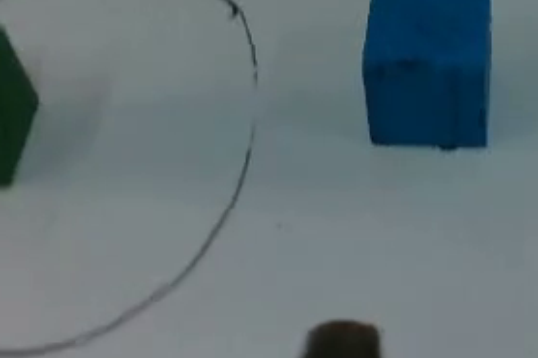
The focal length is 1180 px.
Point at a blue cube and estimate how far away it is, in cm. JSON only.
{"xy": [428, 29], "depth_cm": 47.4}
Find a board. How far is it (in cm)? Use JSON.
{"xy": [496, 262], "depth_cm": 46.1}
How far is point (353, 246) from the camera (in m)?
0.47
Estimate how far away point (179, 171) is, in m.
0.51
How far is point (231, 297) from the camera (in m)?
0.46
